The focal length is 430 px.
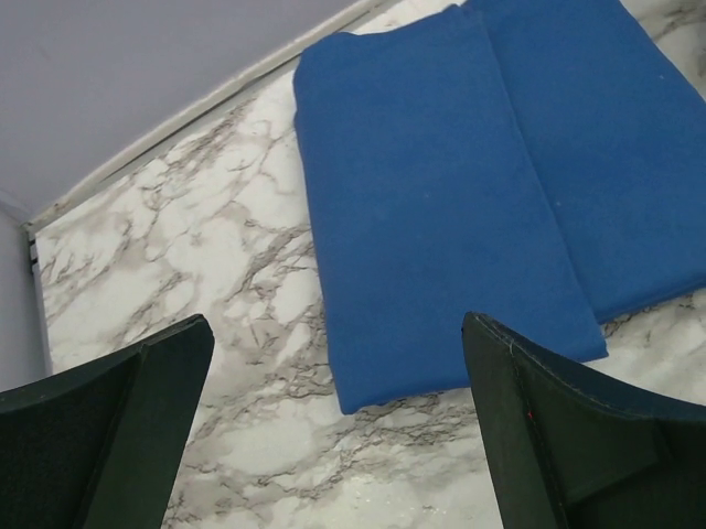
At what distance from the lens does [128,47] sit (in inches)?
17.28

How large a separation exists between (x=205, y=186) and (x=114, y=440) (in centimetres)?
40.6

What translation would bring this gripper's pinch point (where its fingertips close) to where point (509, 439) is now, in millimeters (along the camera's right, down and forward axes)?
(45, 24, -42)

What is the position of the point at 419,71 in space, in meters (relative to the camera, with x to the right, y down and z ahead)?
(0.048, -0.152, 0.329)

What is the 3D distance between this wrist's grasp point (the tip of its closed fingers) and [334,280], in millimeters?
166

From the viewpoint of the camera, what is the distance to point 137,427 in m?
0.098

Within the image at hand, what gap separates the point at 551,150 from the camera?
11.47 inches

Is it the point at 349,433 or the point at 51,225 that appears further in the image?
the point at 51,225

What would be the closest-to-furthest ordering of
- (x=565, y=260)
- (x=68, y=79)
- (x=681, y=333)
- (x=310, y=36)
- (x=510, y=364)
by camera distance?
1. (x=510, y=364)
2. (x=565, y=260)
3. (x=681, y=333)
4. (x=68, y=79)
5. (x=310, y=36)

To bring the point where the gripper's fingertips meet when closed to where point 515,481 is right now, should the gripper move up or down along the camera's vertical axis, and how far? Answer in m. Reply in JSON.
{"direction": "down", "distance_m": 0.032}

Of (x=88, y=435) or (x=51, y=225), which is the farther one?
(x=51, y=225)

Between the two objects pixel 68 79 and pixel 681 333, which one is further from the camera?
pixel 68 79

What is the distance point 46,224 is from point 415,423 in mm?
504

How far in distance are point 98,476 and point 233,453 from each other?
0.291m

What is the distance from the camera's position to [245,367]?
37.2 centimetres

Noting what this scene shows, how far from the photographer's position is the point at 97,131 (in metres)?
0.497

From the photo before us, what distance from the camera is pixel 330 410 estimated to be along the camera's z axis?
1.110 feet

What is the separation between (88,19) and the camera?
1.325ft

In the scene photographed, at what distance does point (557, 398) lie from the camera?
0.082 m

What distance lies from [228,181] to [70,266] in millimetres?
207

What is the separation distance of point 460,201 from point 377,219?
5.8 centimetres

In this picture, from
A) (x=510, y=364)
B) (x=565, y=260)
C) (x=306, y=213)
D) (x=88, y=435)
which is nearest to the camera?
(x=88, y=435)

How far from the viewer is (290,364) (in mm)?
361

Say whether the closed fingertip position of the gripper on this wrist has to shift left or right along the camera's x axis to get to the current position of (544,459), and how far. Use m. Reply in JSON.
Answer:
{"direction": "right", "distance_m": 0.046}

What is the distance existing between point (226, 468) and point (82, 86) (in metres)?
0.412

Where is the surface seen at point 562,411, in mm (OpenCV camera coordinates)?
(38, 26, 80)

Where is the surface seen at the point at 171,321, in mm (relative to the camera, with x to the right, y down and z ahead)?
(-177, 49, 411)
